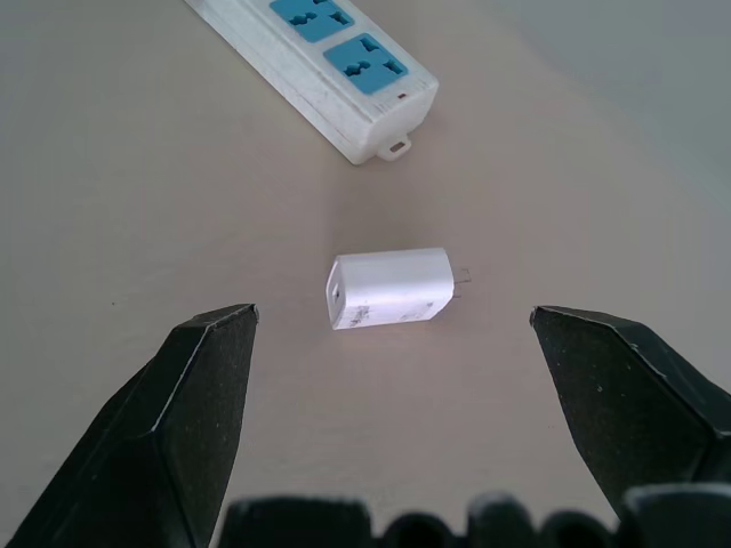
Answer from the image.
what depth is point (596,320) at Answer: 0.079 m.
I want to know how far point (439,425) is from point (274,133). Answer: 0.172 m.
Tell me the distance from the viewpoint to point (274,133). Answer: 0.246 m.
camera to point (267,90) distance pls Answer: 0.255 m.
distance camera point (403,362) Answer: 0.211 m.
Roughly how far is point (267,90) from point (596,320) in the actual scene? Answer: 0.229 m.
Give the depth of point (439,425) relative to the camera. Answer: 0.200 m.
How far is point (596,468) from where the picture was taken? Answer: 0.079 m.
